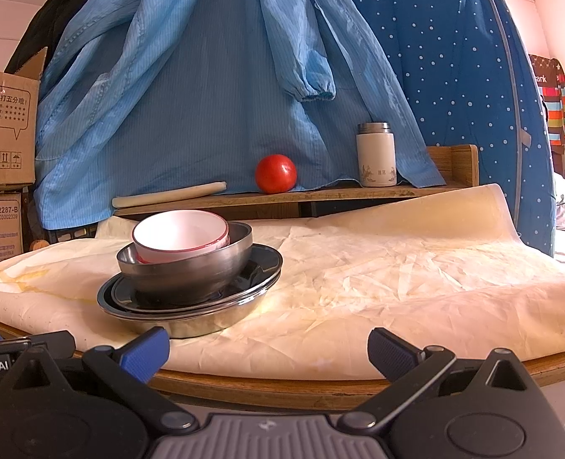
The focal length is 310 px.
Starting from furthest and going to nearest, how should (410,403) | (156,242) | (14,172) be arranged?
(14,172) → (156,242) → (410,403)

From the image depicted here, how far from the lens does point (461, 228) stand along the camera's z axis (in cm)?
40.6

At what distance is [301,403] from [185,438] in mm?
124

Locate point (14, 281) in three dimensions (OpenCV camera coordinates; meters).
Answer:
(-0.373, 0.064, 0.308)

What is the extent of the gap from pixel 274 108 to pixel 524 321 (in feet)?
1.625

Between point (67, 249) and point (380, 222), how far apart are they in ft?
1.745

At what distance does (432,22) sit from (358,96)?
238 mm

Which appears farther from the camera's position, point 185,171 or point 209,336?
point 185,171

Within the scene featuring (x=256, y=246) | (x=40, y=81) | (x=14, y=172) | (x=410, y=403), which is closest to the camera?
(x=410, y=403)

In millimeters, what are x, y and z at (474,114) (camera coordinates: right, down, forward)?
(376, -230, 494)

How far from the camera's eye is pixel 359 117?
533 mm

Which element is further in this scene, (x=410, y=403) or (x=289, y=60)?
(x=289, y=60)

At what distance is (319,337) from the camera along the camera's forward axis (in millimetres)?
181

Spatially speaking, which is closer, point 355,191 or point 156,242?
point 156,242

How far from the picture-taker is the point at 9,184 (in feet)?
1.156

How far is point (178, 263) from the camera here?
22.3 cm

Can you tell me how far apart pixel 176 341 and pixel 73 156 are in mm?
458

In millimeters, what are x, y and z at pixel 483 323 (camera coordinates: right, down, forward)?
(130, 57, 163)

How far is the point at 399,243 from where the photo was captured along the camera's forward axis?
40.3 cm

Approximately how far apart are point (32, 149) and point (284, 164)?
0.450 m

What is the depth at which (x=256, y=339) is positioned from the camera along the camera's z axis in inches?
7.29

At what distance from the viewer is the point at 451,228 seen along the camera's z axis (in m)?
0.415

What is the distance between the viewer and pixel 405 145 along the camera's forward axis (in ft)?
1.707
